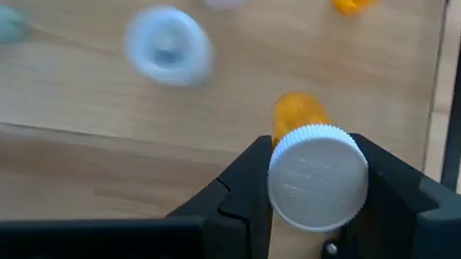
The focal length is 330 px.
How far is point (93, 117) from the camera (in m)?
0.194
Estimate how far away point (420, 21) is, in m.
0.219
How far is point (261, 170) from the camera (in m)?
0.079
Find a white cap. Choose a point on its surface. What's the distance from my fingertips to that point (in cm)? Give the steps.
Where the fingertips would meet: at (312, 149), depth: about 10.9 cm
White cap: at (318, 163), depth: about 8.1 cm
Ahead = object depth - fingertip depth = 8.1 - 10.9 = -2.8 cm
Right of the fingertips: about -0.1 cm
Down from the fingertips: about -0.1 cm
Straight-line distance = sqrt(ahead^2 + right^2 + down^2) = sqrt((-2.8)^2 + (-0.1)^2 + (-0.1)^2) = 2.8 cm
